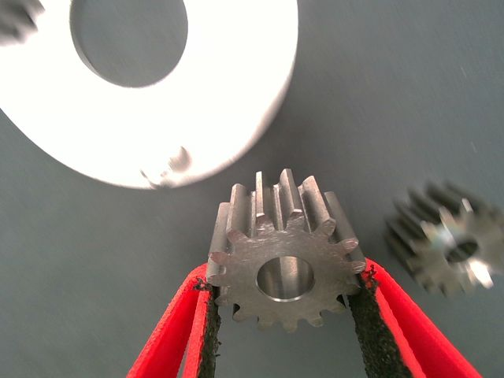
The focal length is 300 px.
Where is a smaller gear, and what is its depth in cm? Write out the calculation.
Position in the image: (445, 235)
Edge pixels: (444, 186), (444, 293)
Span in the image = 293 - 186 = 107 px
Actual span ≈ 5.4 cm
Distance from the camera = focal length · actual span / span in the image = 300 · 5.4 / 107 = 15.1 cm
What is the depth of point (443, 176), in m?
0.158
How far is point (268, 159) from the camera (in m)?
0.150
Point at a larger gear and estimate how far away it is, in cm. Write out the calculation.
Position in the image: (305, 276)
Edge pixels: (213, 235), (363, 268)
Span in the image = √((363 - 213)² + (268 - 235)²) = 154 px
Actual span ≈ 4.0 cm
Distance from the camera = focal length · actual span / span in the image = 300 · 4.0 / 154 = 7.8 cm
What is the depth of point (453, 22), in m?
0.133
